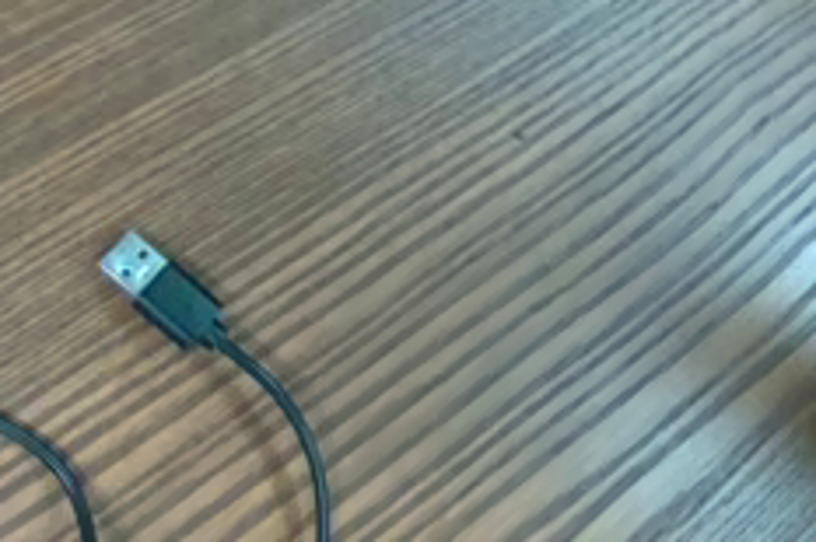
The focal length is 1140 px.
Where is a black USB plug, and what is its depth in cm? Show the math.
Position in the image: (169, 295)
Endpoints: (114, 252), (219, 339)
Size in the image = sqrt((219 - 114)^2 + (339 - 252)^2) = 136 px
Real size: about 3.2 cm
Depth = focal length * real size / size in the image = 1140 * 3.2 / 136 = 26.8 cm
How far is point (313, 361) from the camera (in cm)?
29.3
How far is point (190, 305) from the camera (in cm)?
27.4
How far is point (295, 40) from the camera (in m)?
0.29
